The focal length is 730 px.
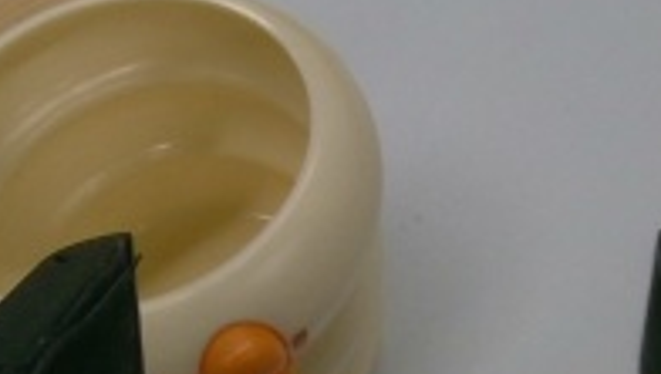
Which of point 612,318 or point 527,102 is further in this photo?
point 527,102

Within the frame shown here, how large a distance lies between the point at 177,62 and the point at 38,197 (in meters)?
0.05

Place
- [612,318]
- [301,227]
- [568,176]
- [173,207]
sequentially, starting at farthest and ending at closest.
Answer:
[568,176]
[612,318]
[173,207]
[301,227]

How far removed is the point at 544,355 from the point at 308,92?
0.386 ft

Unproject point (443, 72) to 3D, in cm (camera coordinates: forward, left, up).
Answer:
(28.2, -4.3, 4.3)

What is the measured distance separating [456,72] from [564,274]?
3.58 inches

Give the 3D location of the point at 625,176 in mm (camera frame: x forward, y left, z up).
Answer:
(251, -100, 3)

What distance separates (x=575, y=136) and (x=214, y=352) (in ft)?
0.59

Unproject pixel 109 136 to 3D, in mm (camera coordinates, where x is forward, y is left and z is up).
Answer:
(187, 56, 13)

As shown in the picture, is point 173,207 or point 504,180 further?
point 504,180

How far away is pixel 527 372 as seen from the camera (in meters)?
0.21

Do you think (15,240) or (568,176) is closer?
(15,240)

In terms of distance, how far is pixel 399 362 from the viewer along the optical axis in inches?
8.59

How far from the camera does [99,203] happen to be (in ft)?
0.63

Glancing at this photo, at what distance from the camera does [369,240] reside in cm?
14.4

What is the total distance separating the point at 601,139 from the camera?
260 millimetres

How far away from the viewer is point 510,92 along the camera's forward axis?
0.902 feet

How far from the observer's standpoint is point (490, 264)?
0.23 m

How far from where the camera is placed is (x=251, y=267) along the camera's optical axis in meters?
0.13

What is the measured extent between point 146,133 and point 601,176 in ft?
0.50

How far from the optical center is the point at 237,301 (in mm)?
126

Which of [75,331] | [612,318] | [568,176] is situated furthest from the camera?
[568,176]

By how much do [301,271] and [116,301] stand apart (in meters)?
0.05
